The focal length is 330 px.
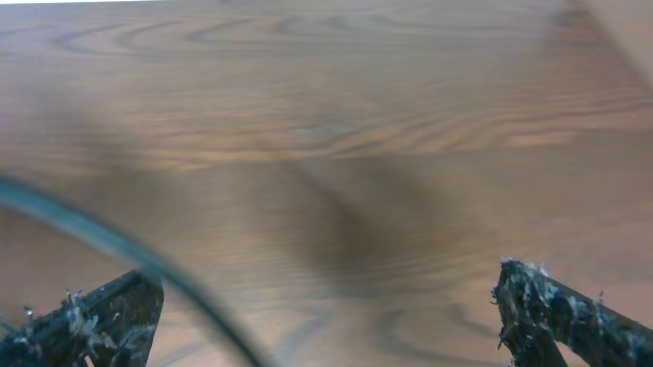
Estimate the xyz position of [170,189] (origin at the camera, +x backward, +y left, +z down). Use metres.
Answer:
(-0.376, 0.174, 0.008)

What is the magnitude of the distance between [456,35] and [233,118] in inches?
15.00

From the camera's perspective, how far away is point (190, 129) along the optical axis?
1.376 feet

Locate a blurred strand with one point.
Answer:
[97, 240]

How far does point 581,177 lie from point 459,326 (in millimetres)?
250

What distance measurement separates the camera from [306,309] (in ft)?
1.03

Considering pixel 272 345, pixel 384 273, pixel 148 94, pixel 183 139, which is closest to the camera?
pixel 272 345

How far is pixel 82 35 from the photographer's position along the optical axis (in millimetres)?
507

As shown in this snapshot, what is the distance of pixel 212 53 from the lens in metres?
0.49

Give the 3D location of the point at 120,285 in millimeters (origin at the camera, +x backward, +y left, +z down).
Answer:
(-78, 48, 25)

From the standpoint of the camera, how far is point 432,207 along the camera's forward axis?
37.4cm

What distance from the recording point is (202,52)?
19.45 inches

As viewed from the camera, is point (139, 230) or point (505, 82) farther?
point (505, 82)

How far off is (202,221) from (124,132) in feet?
0.56

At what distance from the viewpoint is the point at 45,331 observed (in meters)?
0.06

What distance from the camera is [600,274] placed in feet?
1.11

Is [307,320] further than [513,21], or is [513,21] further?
[513,21]

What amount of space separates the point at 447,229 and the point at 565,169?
0.602ft
